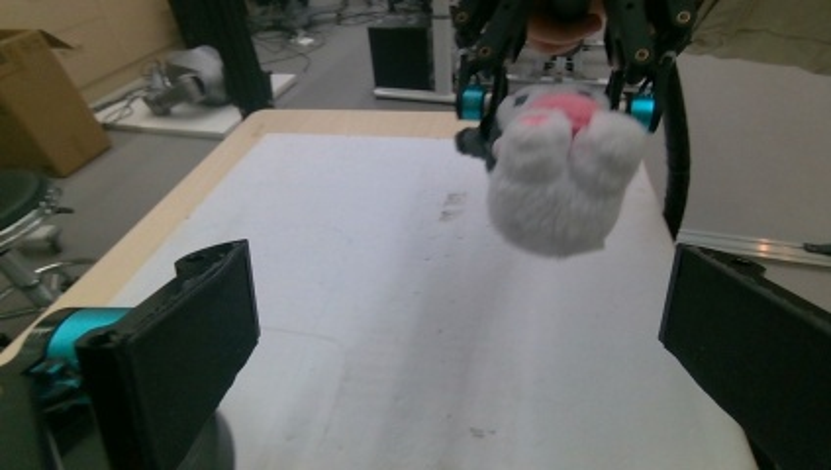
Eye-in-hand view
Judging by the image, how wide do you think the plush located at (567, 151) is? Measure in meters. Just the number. 0.043
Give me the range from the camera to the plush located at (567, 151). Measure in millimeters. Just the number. 141
